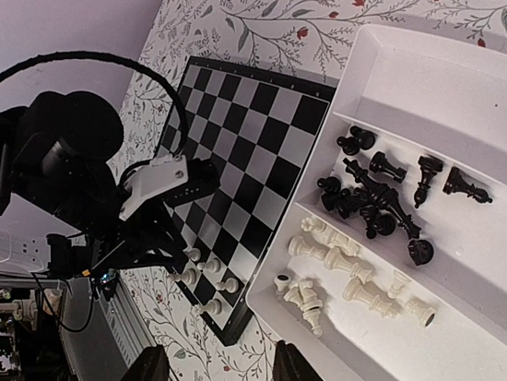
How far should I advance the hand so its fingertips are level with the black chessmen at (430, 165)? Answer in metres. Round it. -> 0.11m along the approach axis.
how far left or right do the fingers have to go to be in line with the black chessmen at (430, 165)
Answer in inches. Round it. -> Probably 6in right.
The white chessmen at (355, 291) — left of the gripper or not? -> No.
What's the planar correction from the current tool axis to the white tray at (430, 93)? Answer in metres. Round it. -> It's 0.17m right and 0.08m up in the gripper's frame.
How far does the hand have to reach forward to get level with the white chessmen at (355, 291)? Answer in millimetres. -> Estimated 103mm.
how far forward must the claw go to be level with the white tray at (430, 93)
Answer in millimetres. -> Looks like 145mm.
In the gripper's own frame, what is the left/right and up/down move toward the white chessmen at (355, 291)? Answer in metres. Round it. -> Move the gripper 0.11m right and 0.07m down.
